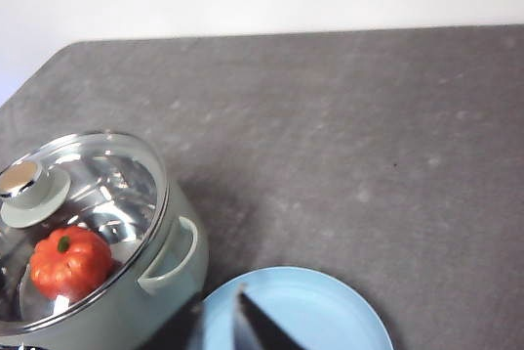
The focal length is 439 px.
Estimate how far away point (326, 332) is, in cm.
41.3
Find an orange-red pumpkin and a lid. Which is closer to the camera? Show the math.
Orange-red pumpkin: pixel (69, 261), depth ≈ 42.7 cm
Lid: pixel (110, 180), depth ≈ 50.5 cm
Depths: 42.7 < 50.5
Closer: orange-red pumpkin
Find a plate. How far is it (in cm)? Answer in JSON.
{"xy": [319, 327], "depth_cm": 41.9}
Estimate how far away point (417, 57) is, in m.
0.627
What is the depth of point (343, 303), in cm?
41.7
